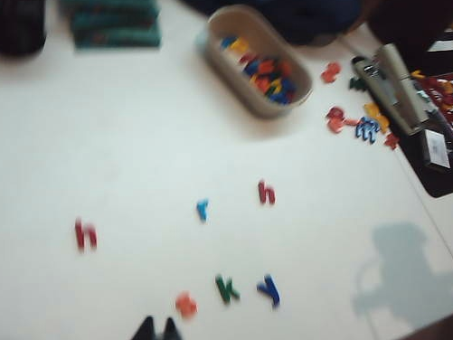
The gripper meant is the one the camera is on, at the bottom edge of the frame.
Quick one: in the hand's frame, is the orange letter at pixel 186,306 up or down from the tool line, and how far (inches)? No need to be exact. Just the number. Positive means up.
-11

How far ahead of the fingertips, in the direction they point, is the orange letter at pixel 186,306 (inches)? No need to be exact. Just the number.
10

